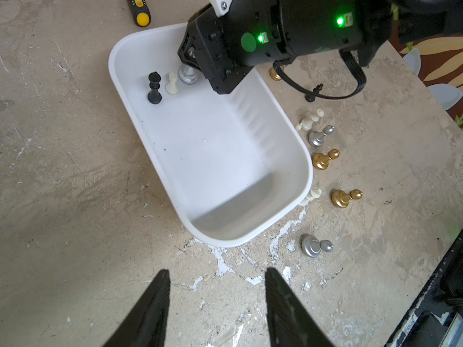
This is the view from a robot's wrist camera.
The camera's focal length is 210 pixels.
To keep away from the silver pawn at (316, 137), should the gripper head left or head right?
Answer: left
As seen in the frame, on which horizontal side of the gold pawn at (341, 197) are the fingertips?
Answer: left
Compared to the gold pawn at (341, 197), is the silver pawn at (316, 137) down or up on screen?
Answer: up
